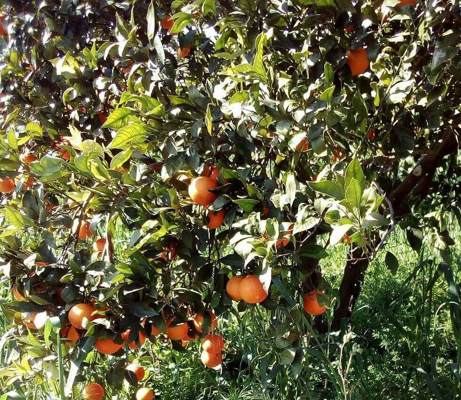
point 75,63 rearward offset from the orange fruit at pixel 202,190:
0.38 m
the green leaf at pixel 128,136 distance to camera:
1.89 m
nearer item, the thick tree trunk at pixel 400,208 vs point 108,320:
point 108,320
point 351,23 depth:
2.00 m
